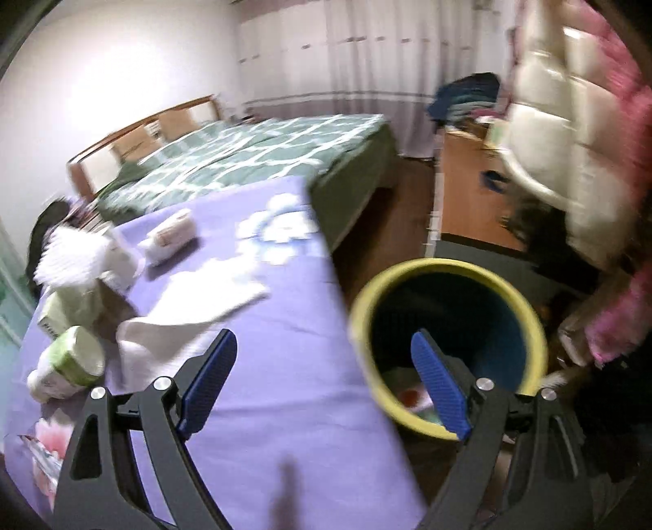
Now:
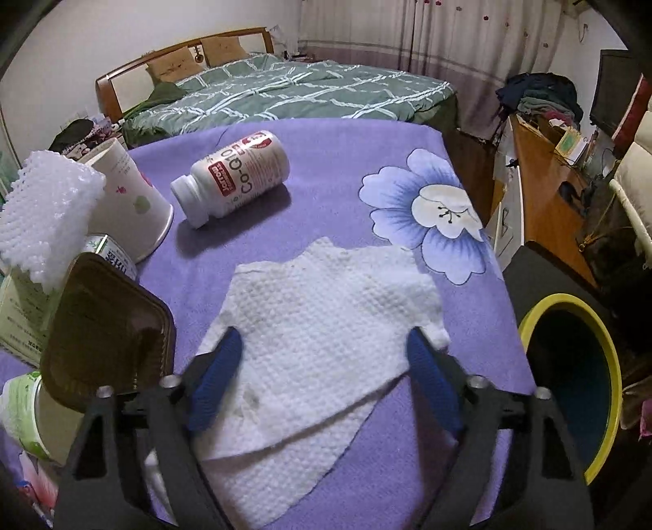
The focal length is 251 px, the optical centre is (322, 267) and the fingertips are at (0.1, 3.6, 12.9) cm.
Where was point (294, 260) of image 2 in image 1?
[196, 271]
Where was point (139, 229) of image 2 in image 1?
[125, 270]
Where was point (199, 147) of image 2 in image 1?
[153, 222]
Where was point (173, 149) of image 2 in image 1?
[136, 226]
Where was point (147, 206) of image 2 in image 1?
[127, 258]
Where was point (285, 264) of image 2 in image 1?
[192, 273]
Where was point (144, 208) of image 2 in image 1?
[126, 259]
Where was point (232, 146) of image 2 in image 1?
[167, 222]
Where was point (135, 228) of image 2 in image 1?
[122, 269]
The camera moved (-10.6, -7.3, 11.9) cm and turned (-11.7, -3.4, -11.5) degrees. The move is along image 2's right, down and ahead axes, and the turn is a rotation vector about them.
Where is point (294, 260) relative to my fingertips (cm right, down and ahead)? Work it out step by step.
Same point in image 1: (196, 271)
Lens distortion: too large to triangulate
Estimated depth: about 14.6 cm
Right of the camera = (x - centre x) * depth / focal length = (294 - 322) * 14.6 / 251 = -1.6 cm
Down from the camera = (y - centre y) * depth / focal length = (260 - 267) * 14.6 / 251 = -0.4 cm
Offset = (right, down, depth) - fingertips = (-1.6, -0.4, 14.6) - (0.1, 3.6, 12.9) = (-1.7, -4.0, 1.7) cm
Between the fingers? no
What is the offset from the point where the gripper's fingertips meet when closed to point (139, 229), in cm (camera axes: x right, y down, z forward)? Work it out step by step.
Same point in image 1: (125, 270)
Lens distortion: too large to triangulate
Estimated depth: about 14.3 cm
Right of the camera: about -13.1 cm
Down from the camera: about -2.7 cm
Offset = (right, down, depth) - fingertips = (-13.1, -2.7, 14.3) - (0.1, 3.6, 12.9) = (-13.2, -6.3, 1.4) cm
Between the fingers? no
